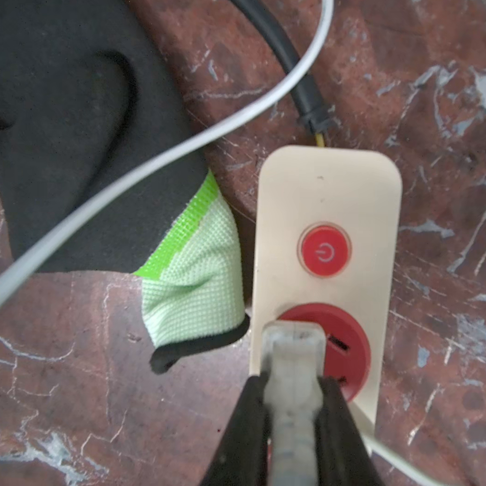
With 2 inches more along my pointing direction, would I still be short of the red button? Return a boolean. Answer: false
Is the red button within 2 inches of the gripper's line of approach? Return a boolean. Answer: true
